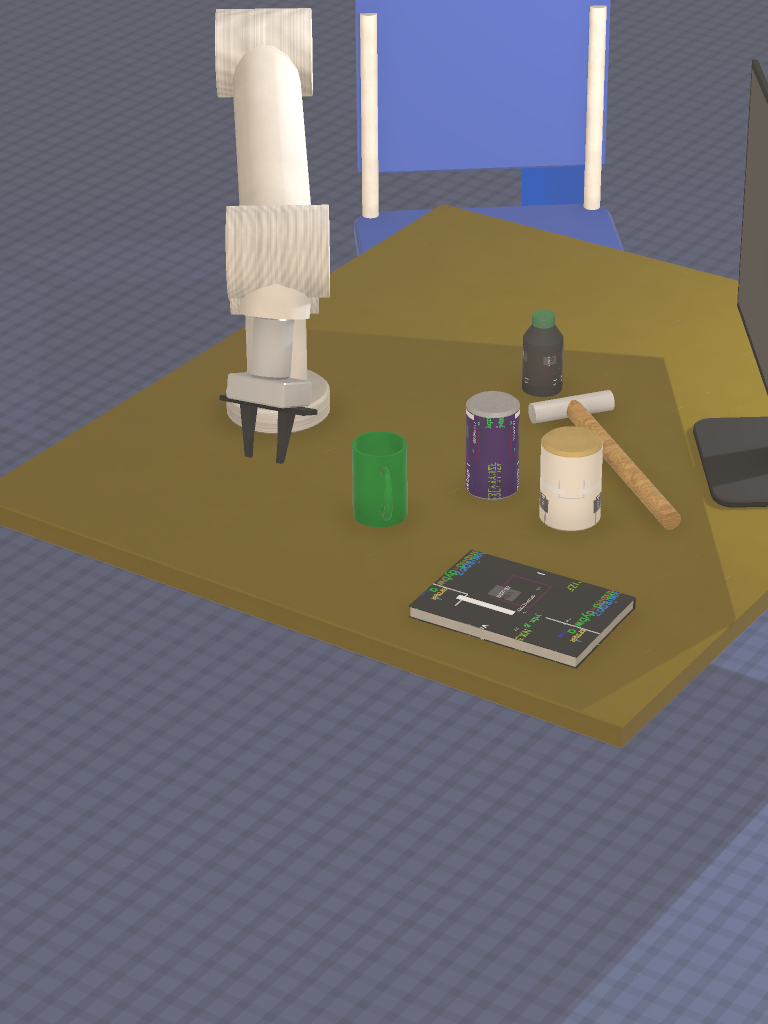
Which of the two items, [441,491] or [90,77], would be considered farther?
[90,77]

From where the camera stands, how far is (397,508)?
3.39m

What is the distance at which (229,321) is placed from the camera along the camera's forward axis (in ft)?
17.92

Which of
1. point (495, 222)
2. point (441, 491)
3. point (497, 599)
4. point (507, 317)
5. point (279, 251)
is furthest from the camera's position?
point (495, 222)

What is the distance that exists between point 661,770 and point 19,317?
191.7 cm

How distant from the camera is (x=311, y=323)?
3.88 meters

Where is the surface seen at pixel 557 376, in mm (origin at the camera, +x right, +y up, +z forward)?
(228, 178, 3678)

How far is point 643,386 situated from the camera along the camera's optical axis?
3709 millimetres

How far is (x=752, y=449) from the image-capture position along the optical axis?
3.53 metres

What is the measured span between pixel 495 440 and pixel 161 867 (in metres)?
0.92

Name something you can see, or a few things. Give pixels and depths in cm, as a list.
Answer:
- mug (379, 478): 335.7 cm
- hammer (611, 449): 350.7 cm

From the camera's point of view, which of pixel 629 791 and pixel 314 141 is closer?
pixel 629 791

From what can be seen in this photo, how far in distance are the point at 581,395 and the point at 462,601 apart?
1.697 ft

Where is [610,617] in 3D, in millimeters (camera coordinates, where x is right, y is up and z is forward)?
(258, -120, 3179)

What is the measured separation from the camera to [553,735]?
4215 mm

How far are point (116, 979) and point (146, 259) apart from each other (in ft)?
7.54

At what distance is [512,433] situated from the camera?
11.172 feet

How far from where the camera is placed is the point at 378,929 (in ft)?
12.51
